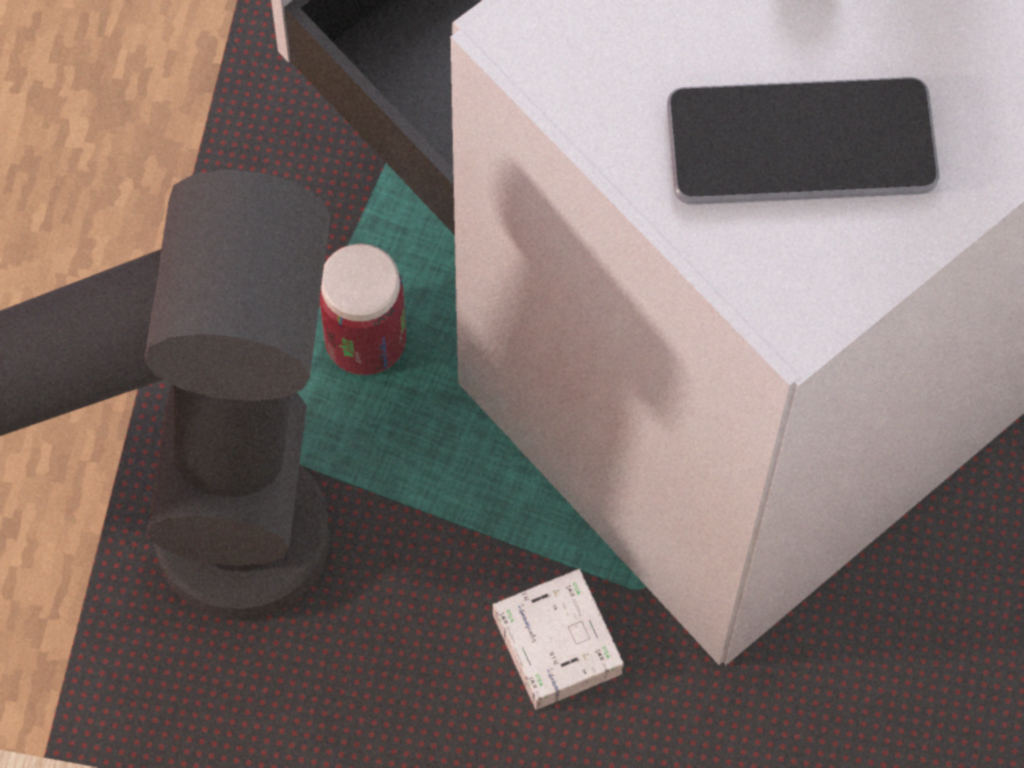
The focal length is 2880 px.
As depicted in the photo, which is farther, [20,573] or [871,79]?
[20,573]

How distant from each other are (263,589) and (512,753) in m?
0.223

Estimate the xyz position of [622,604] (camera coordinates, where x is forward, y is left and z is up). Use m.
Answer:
(2.185, -0.084, -0.168)

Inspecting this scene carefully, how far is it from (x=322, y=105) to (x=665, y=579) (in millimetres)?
507

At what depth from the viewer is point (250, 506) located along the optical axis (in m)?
2.011

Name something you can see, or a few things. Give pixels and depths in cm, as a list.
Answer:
- jar (363, 309): 215.0 cm

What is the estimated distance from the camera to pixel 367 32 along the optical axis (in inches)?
83.36

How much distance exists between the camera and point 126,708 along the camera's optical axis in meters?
2.150

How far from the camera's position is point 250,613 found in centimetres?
216.2

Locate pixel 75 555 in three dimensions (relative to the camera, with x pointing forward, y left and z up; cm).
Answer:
(285.3, 43.3, -17.0)

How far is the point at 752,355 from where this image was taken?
5.520ft

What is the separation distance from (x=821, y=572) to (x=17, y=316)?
2.158 feet

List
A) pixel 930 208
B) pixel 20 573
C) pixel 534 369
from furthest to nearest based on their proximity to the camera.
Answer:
pixel 20 573, pixel 534 369, pixel 930 208

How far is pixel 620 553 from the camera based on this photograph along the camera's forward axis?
2.189 metres

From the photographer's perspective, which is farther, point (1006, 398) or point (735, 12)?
point (1006, 398)

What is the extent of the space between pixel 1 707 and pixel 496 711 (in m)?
0.805

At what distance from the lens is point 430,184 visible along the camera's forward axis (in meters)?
2.025

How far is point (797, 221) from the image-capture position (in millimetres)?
1706
